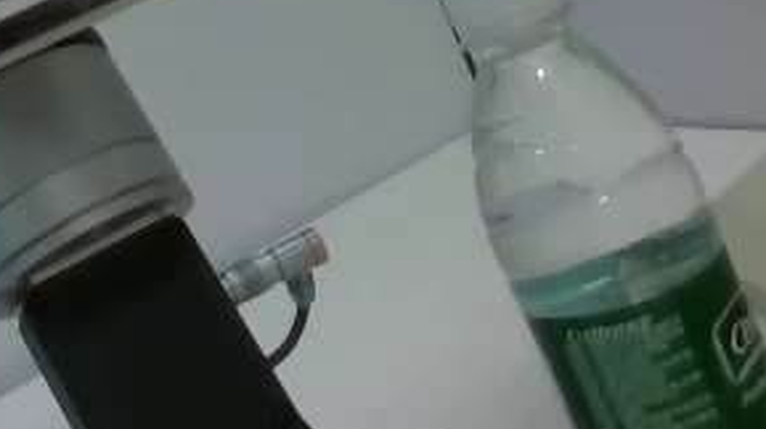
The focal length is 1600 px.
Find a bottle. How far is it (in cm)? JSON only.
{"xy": [637, 324], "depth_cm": 43.5}
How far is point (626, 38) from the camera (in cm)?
83.8
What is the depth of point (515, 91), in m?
0.44
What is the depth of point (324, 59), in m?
0.96
